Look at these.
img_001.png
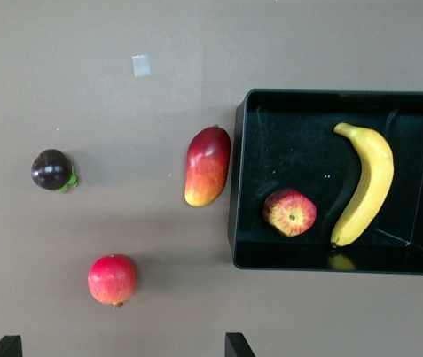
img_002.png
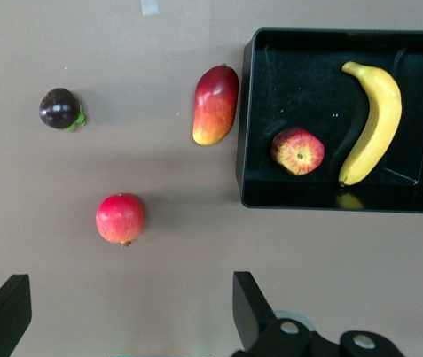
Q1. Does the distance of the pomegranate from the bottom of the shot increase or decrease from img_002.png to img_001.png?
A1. Decrease

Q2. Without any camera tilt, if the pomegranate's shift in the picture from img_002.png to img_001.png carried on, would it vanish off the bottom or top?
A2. Bottom

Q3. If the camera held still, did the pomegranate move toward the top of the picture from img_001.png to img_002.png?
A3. Yes

